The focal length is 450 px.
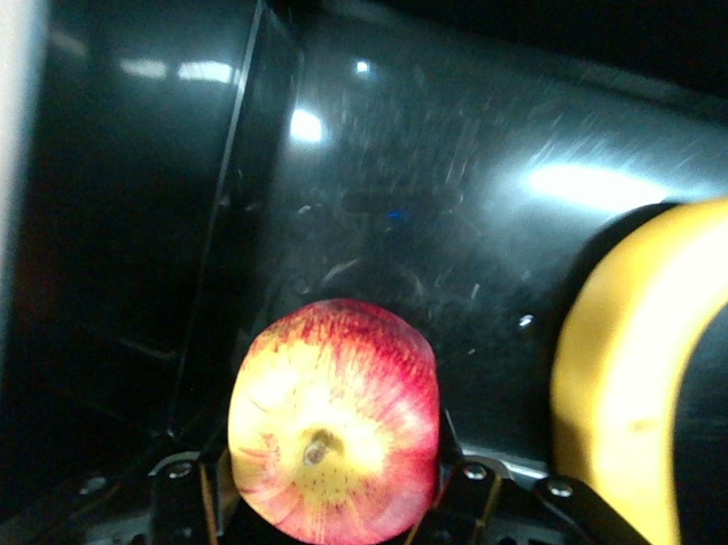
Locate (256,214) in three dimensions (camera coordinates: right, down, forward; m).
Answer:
(-0.049, -0.026, 0.204)

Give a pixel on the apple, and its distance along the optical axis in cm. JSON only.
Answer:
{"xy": [335, 421], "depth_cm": 11.7}

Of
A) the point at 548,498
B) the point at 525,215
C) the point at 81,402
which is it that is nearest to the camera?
the point at 548,498

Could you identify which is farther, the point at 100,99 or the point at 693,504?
the point at 693,504

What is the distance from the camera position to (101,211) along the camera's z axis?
0.13 meters

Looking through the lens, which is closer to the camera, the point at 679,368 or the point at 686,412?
the point at 679,368

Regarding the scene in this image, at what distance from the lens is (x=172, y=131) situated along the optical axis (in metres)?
0.15

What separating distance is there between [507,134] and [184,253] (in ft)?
0.48

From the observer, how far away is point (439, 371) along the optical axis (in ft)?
0.68

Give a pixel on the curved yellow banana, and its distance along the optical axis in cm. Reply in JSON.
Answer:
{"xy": [621, 389], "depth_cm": 16.0}

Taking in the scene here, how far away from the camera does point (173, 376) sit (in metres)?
0.21

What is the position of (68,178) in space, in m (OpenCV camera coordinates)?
(-0.078, -0.025, 0.117)

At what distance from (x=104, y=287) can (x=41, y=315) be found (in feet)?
0.08

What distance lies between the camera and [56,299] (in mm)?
125

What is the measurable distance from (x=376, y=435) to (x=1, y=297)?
100 millimetres

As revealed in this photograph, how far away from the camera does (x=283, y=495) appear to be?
4.76 inches

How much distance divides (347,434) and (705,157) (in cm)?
18.2

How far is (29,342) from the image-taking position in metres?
0.12

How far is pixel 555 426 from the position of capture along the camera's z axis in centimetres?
19.1
